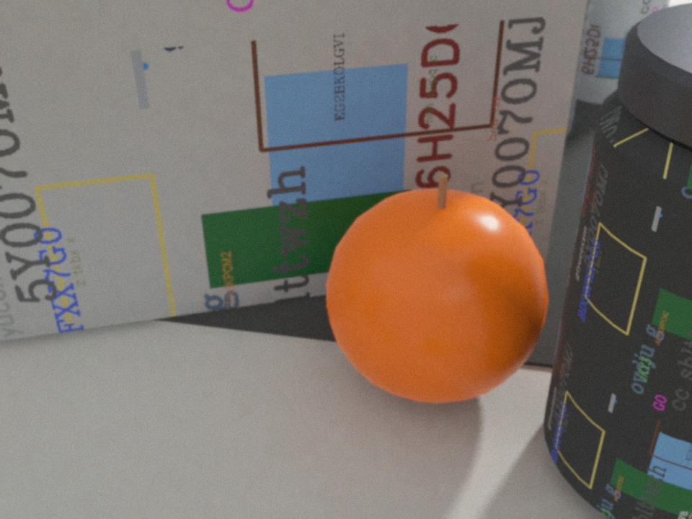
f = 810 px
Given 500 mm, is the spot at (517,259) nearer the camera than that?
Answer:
Yes
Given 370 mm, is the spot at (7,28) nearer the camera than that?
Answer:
Yes
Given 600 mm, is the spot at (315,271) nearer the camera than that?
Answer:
Yes
